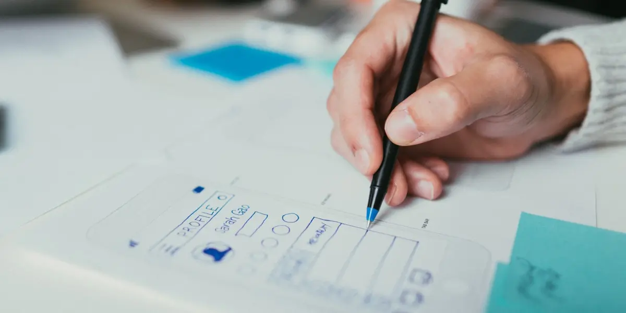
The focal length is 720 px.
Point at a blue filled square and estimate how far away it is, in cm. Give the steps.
Location: (237, 61)
Opposite edges: (176, 61), (299, 61)
Span in pixels = 299 − 176 = 123 px
Physical span ≈ 9.5 cm
Depth = focal length × physical span ÷ span in pixels = 720 × 9.5 ÷ 123 = 55.6 cm
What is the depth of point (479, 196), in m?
0.36
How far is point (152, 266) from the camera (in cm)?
31.3
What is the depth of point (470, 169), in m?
0.39
